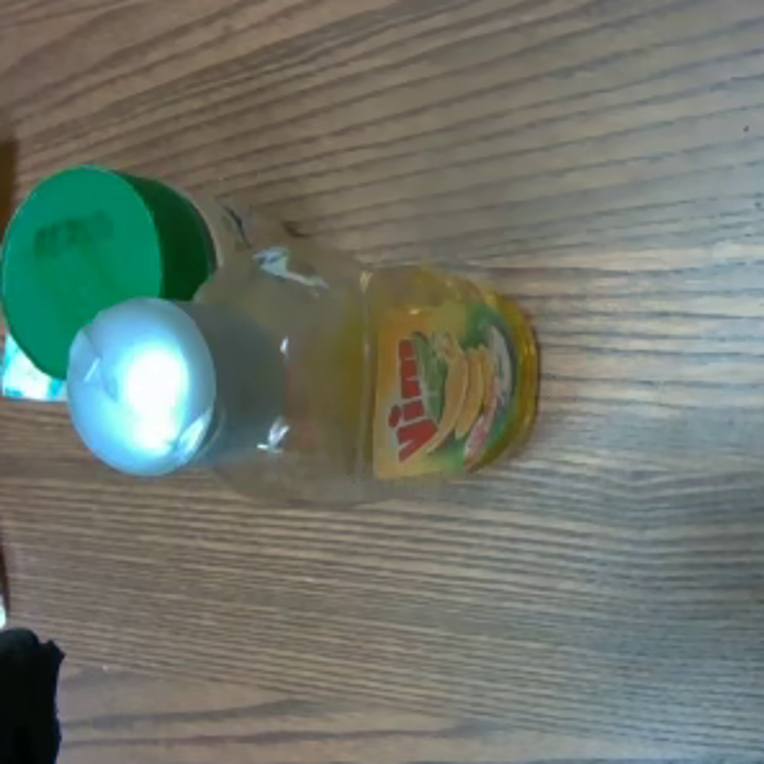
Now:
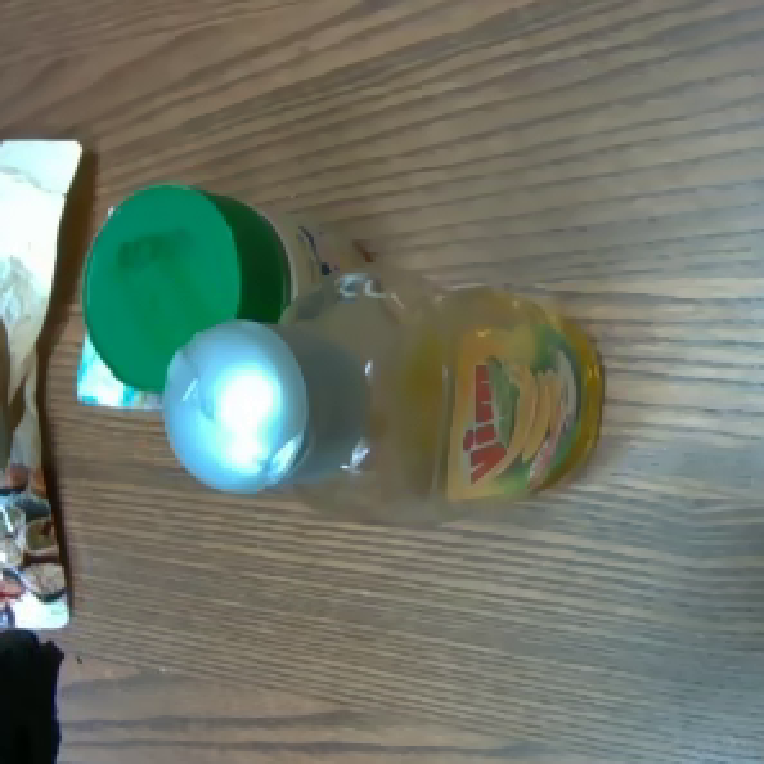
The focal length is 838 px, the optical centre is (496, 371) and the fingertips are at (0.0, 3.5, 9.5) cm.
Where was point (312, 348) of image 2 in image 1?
[222, 325]
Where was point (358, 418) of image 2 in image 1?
[275, 395]
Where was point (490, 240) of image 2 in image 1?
[422, 218]
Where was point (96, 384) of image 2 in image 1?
[20, 377]
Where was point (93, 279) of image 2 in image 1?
[9, 267]
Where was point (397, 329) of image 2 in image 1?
[314, 305]
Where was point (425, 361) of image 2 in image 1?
[345, 337]
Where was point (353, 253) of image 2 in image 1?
[282, 234]
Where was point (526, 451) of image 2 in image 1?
[459, 428]
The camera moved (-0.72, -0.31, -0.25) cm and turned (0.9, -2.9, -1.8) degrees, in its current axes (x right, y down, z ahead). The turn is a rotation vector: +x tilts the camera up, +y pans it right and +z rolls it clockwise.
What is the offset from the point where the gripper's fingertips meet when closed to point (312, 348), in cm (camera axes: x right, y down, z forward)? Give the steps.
Match in image 1: (222, 325)
Lens distortion: small
Without the rotation = (222, 325) rotated by (-0.9, 2.9, 1.8) degrees = (270, 331)
Shift in x = 270 − 312 = -42 px
Pixels from centre = 270 − 496 = -226 px
Depth = (focal length × move right − pixels from centre × move ahead) / shift = (838 × (-0.72) − (-226) × (-0.25)) / (-42) = (-603.36 − 56.5) / (-42) = -659.86 / (-42) = 15.7 cm
Right of the camera = (x − centre x) × depth / focal length = (312 − 496) × 15.7 / 838 = -3.4 cm
Down from the camera = (y − centre y) × depth / focal length = (348 − 371) × 15.7 / 838 = -0.4 cm
From the fingertips = (right, down, depth) − fingertips = (-3.4, -0.4, 15.7) − (0.0, 3.5, 9.5) = (-3.4, -3.9, 6.2) cm
If I closed now, would that point be between the fingertips? no
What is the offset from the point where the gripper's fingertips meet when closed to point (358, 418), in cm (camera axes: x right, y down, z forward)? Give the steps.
Match in image 1: (275, 395)
Lens distortion: small
Without the rotation = (275, 395) rotated by (-0.9, 2.9, 1.8) degrees = (319, 402)
Shift in x = 319 − 358 = -39 px
Pixels from centre = 319 − 496 = -177 px
Depth = (focal length × move right − pixels from centre × move ahead) / shift = (838 × (-0.72) − (-177) × (-0.25)) / (-39) = (-603.36 − 44.25) / (-39) = -647.61 / (-39) = 16.6 cm
Right of the camera = (x − centre x) × depth / focal length = (358 − 496) × 16.6 / 838 = -2.7 cm
Down from the camera = (y − centre y) × depth / focal length = (418 − 371) × 16.6 / 838 = 0.9 cm
From the fingertips = (right, down, depth) − fingertips = (-2.7, 0.9, 16.6) − (0.0, 3.5, 9.5) = (-2.7, -2.6, 7.1) cm
If I closed now, would that point be between the fingertips? no
